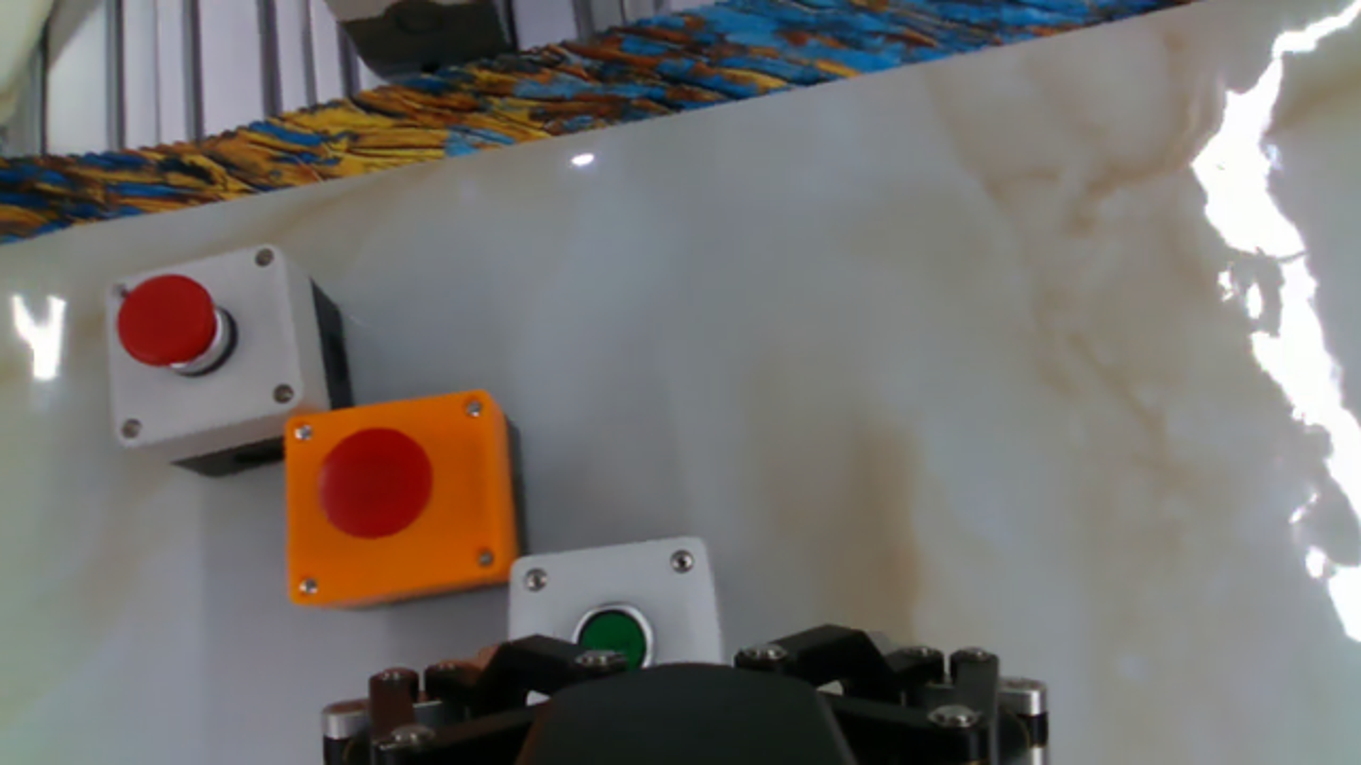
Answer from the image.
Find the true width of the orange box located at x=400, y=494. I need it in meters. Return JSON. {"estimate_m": 0.083}
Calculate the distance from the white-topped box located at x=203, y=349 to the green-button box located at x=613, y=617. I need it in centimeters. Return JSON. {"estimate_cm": 18.1}
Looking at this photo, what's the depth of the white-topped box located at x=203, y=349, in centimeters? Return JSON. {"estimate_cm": 35.6}
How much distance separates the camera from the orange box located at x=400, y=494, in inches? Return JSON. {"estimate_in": 13.6}
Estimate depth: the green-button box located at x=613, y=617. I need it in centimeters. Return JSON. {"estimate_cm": 33.1}
